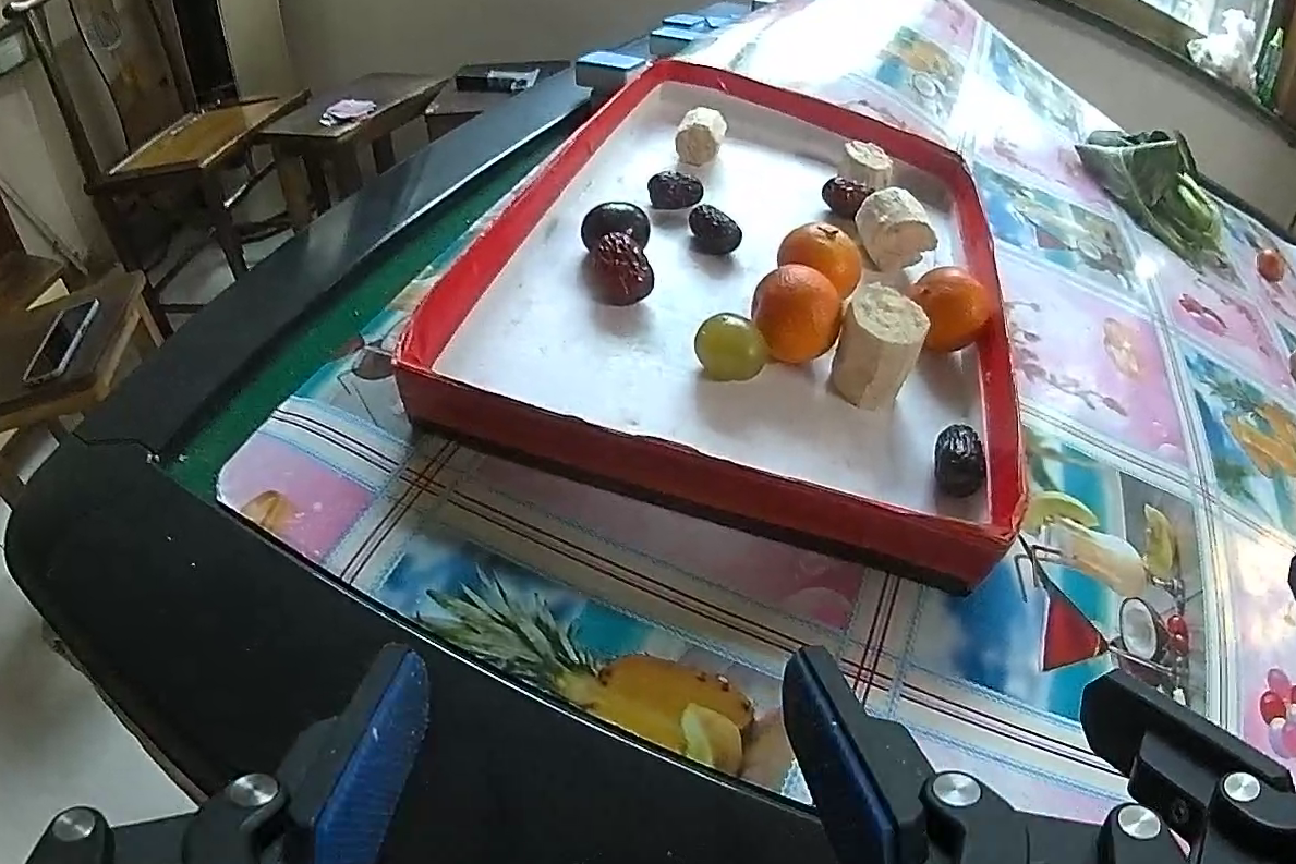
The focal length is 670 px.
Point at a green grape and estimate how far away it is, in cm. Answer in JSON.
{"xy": [728, 344], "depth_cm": 22.3}
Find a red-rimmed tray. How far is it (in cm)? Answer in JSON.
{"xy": [701, 497], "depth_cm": 19.5}
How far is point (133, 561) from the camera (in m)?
0.184
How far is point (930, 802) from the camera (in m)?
0.070
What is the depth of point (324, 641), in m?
0.170
